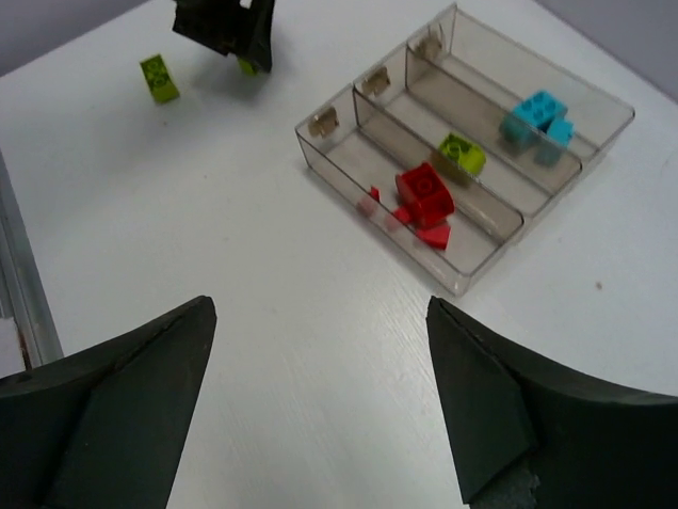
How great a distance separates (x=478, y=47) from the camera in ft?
1.583

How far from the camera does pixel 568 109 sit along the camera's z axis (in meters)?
0.443

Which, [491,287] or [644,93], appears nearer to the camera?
[491,287]

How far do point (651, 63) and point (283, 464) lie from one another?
0.567 m

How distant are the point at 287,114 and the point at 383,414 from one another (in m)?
0.365

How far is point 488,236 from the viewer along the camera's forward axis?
42.0 centimetres

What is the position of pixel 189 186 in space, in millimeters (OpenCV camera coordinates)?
(-178, -81, 495)

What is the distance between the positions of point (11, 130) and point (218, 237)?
37.2 cm

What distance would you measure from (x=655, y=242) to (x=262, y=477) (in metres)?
0.425

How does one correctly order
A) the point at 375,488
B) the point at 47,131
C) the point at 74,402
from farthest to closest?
1. the point at 47,131
2. the point at 375,488
3. the point at 74,402

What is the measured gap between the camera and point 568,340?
37.2 cm

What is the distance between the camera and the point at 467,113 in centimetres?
47.4

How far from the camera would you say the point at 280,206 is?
46.7 centimetres

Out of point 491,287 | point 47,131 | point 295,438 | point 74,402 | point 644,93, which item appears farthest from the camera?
point 47,131

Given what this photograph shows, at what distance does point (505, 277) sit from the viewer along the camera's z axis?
1.321 ft

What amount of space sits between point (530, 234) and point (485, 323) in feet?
0.348

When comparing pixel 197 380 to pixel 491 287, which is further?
pixel 491 287

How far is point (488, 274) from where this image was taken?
1.334 feet

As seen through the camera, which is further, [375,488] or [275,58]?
[275,58]

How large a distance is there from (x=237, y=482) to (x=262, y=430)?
0.155 ft

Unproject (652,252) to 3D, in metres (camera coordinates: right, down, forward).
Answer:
(0.300, -0.002, 0.394)

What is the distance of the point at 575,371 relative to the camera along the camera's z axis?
0.084 meters

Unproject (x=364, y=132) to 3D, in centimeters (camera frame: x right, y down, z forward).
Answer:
(2.9, -14.2, 49.2)
